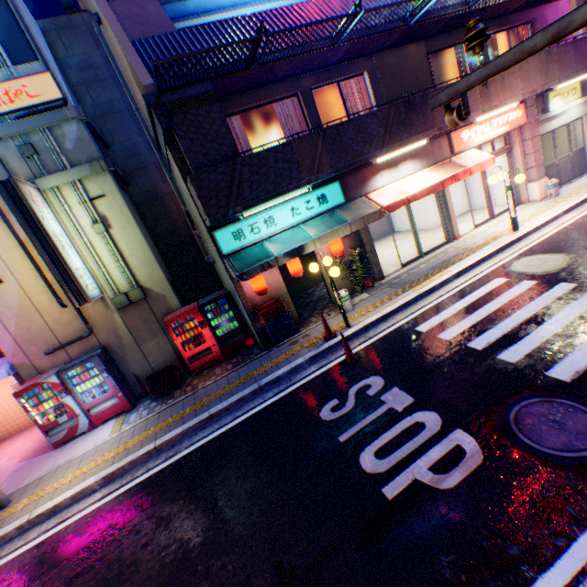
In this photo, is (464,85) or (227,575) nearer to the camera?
(464,85)

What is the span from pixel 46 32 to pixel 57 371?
11287 millimetres

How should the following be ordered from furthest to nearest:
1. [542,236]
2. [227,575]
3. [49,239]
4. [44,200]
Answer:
[542,236], [44,200], [49,239], [227,575]

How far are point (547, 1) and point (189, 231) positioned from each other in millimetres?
17006

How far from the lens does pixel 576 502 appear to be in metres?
3.25

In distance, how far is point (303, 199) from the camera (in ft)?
30.2

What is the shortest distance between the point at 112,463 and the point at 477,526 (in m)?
7.46

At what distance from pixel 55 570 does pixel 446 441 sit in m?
6.94

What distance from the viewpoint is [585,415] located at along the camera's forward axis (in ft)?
13.3

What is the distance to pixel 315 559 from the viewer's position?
3.71 metres

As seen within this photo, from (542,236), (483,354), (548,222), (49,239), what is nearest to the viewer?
(483,354)

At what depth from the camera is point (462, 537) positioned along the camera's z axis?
3354 mm

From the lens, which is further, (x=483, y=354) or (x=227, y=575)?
(x=483, y=354)

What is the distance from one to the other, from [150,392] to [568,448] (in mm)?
9701

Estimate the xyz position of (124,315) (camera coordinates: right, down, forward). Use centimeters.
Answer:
(-557, 71, 966)

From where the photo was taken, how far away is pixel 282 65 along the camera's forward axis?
7.87 m

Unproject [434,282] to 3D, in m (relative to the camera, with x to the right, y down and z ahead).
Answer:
(4.46, -0.33, 9.30)

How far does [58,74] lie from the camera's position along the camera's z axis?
848 cm

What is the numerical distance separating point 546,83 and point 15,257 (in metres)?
18.6

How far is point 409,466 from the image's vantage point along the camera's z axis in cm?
435

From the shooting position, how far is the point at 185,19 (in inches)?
364

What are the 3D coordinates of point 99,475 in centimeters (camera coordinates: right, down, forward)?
(-444, 417, 671)

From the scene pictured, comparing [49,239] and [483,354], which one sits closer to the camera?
[483,354]
